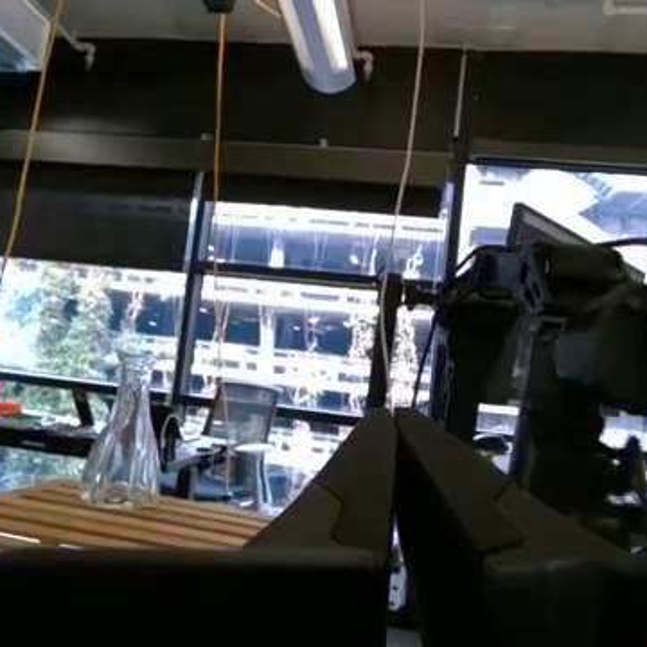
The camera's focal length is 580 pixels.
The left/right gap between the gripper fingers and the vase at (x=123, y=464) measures 18.5 cm left.
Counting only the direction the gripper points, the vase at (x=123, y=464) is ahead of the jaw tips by 31.3 cm.
